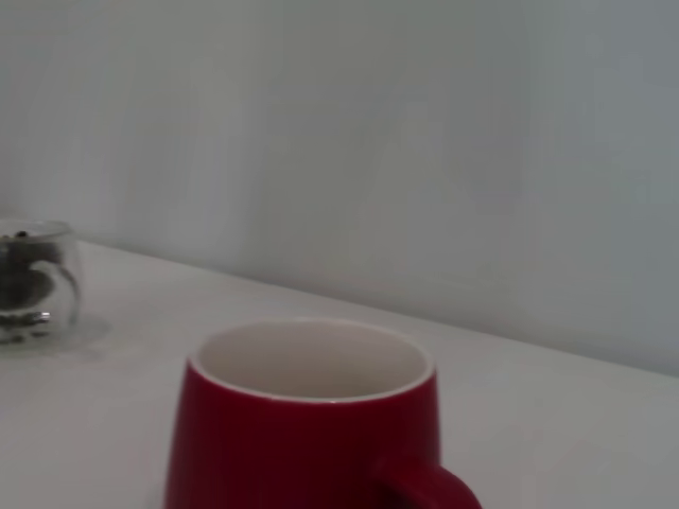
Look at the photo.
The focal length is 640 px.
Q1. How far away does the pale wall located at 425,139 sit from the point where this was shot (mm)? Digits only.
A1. 527

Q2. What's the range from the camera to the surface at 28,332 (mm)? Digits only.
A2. 415

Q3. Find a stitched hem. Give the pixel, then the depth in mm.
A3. No stitched hem in view

